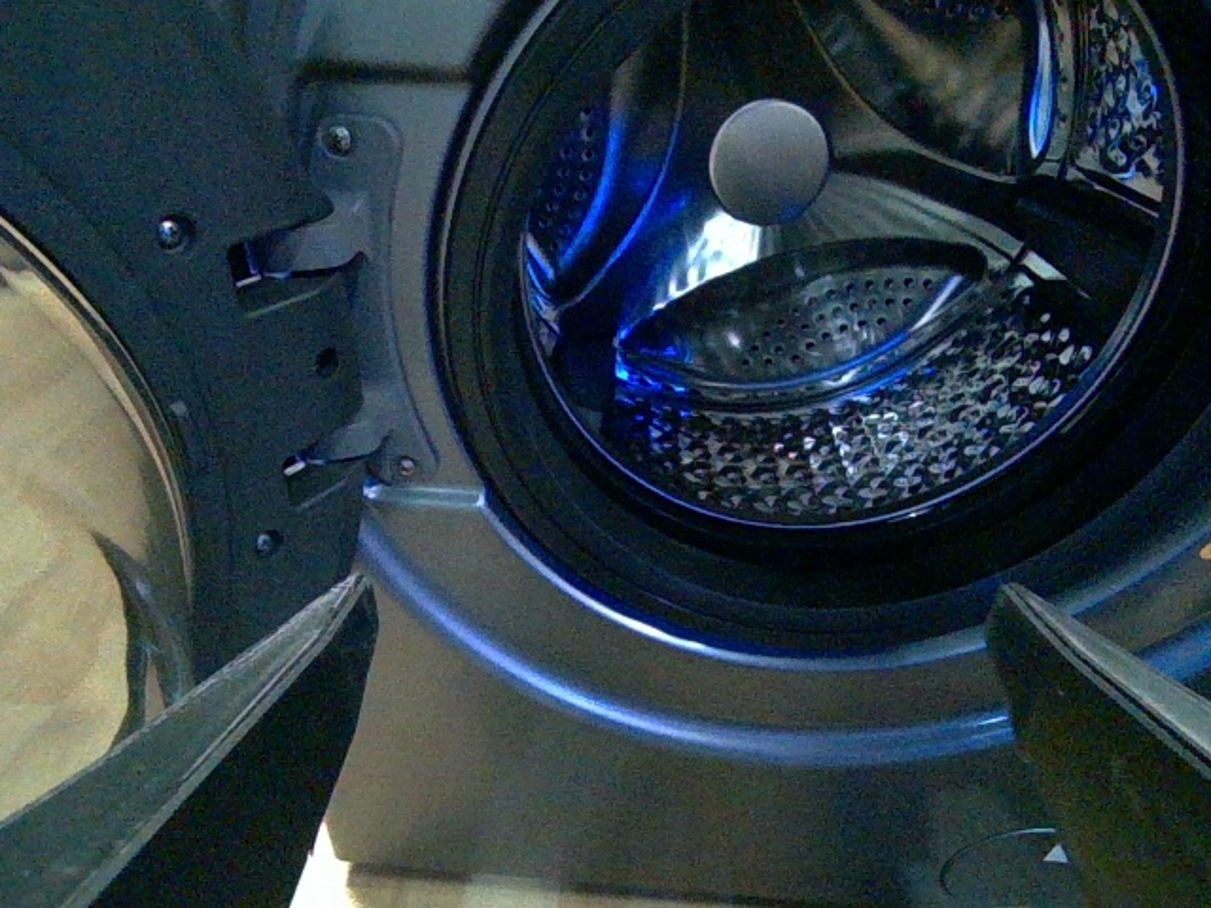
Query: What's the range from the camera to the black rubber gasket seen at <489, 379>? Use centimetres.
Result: 35.0 cm
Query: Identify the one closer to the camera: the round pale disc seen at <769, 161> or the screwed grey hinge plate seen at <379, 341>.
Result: the screwed grey hinge plate
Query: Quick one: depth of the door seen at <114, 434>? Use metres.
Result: 0.225 m
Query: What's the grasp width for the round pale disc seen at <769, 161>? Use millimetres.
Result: 114 mm
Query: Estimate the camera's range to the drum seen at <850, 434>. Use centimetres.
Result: 60.4 cm
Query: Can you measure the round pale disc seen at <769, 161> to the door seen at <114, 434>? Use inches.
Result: 25.2 in
